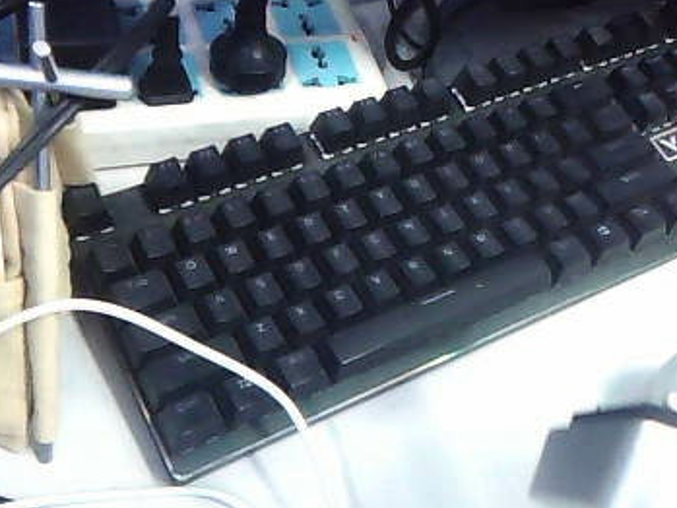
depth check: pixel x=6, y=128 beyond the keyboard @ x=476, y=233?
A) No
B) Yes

A)

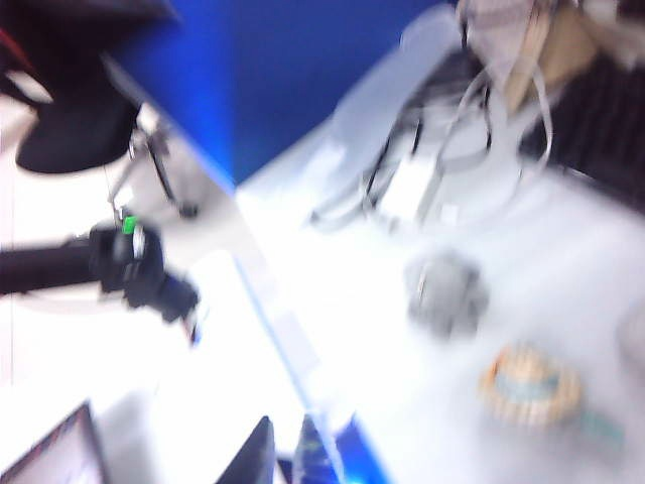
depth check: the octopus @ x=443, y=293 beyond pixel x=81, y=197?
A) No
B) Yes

A)

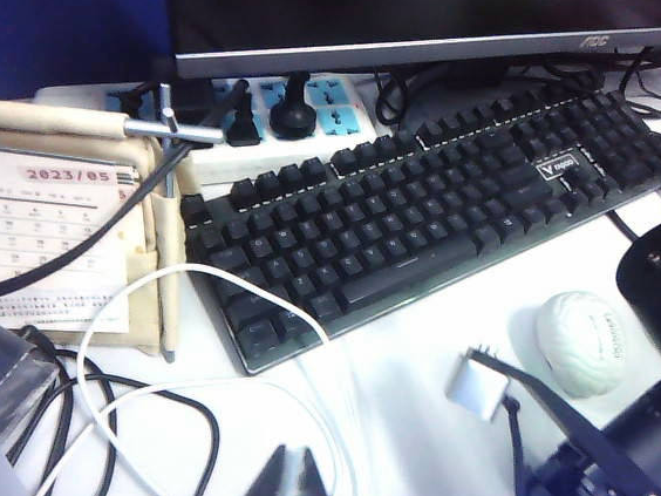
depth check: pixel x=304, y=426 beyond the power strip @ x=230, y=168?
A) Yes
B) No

B)

